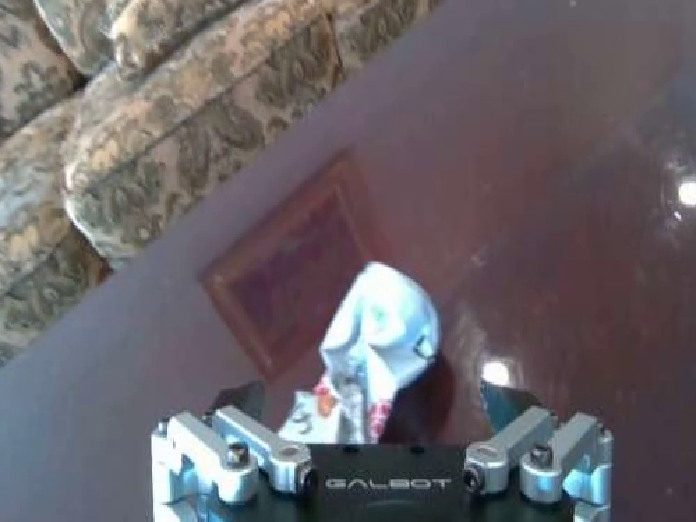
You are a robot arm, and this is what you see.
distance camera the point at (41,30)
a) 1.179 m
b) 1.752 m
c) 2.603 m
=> a) 1.179 m
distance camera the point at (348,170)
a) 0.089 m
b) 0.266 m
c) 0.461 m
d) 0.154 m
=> c) 0.461 m
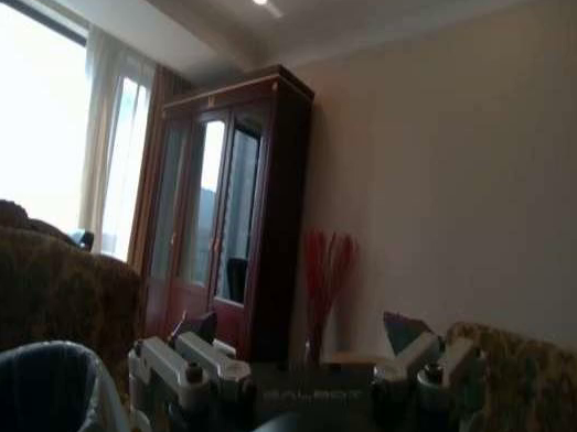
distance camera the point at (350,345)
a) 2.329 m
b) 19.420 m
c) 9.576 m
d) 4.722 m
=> a) 2.329 m
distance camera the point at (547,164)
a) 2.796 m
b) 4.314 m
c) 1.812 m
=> c) 1.812 m
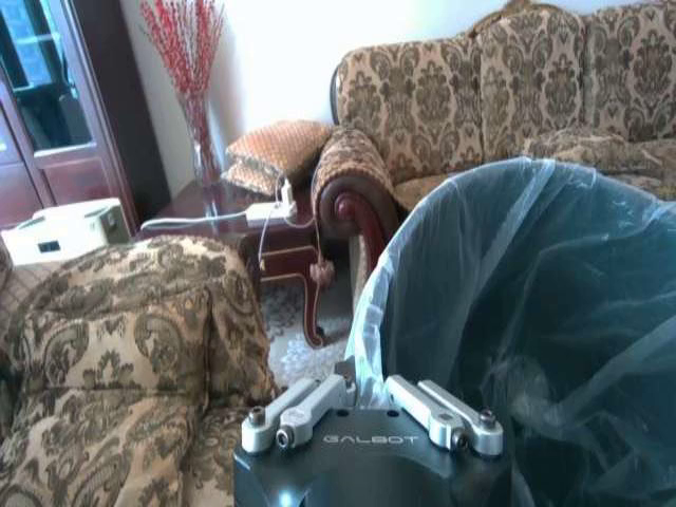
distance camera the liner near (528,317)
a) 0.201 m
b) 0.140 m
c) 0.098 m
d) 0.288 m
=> d) 0.288 m
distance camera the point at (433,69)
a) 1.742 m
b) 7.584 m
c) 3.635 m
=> a) 1.742 m
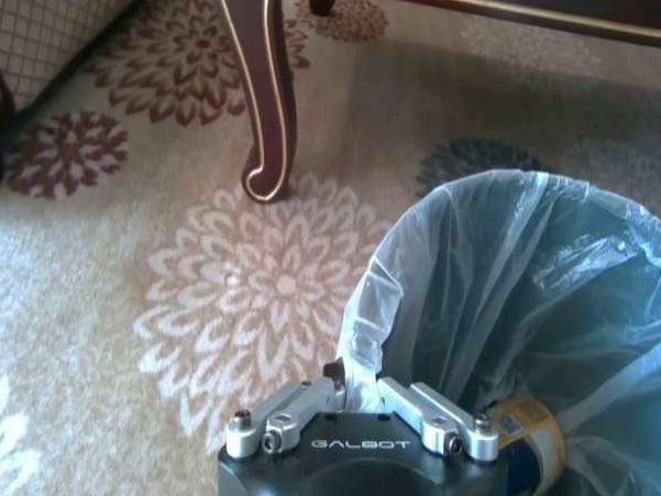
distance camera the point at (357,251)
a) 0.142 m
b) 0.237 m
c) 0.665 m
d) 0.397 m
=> c) 0.665 m
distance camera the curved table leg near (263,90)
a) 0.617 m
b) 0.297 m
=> a) 0.617 m
